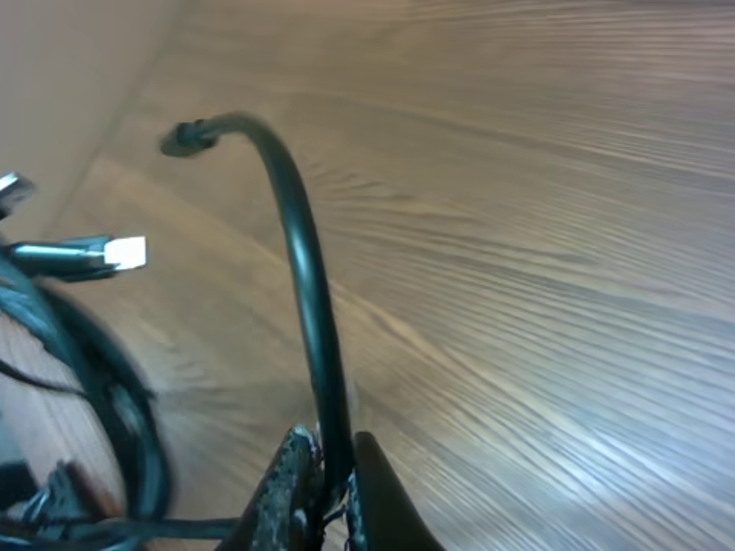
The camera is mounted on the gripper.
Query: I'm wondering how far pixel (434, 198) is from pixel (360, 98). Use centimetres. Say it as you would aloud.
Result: Nineteen centimetres
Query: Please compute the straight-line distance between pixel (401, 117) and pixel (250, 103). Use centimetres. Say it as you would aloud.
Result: Twenty-seven centimetres
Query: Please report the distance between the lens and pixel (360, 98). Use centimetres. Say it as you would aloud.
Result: Sixty-one centimetres
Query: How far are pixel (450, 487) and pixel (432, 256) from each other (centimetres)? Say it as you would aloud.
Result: Twenty-one centimetres
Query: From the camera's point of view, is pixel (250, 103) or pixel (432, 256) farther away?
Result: Pixel (250, 103)
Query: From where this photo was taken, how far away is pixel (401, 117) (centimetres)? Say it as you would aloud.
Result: Fifty-seven centimetres
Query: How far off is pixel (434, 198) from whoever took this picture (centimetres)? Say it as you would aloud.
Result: Fifty-one centimetres
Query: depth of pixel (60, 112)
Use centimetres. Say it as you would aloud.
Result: Eighty-three centimetres
